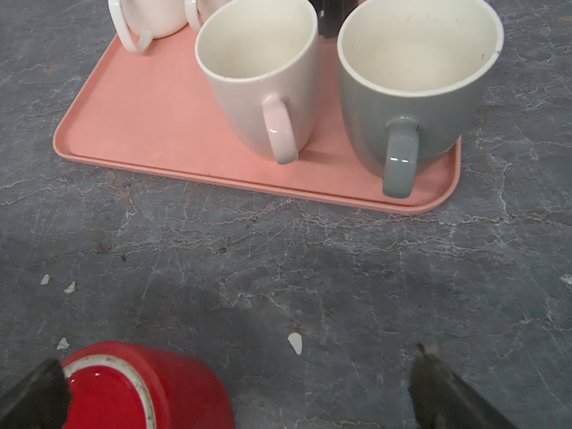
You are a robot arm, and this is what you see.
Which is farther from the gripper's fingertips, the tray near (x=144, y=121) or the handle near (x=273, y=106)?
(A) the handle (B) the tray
B
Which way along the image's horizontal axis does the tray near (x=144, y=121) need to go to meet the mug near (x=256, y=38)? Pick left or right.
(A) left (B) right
B
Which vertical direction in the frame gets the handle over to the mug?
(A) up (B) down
A
